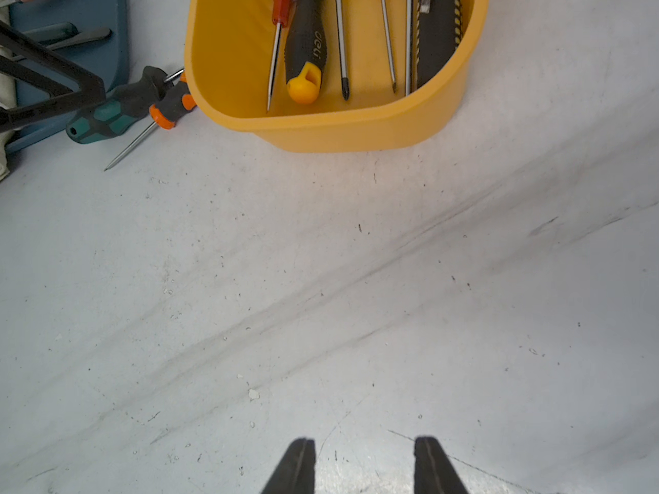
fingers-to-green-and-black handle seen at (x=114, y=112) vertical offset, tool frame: Up 0.064 meters.
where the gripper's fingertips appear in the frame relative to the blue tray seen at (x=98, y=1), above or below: Below.
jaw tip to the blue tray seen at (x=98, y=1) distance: 0.446 meters.
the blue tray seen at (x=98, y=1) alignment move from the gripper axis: Left 0.256 meters, up 0.149 meters.
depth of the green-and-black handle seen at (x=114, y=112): 0.275 meters.
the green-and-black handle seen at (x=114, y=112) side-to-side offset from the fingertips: Left 0.202 meters.
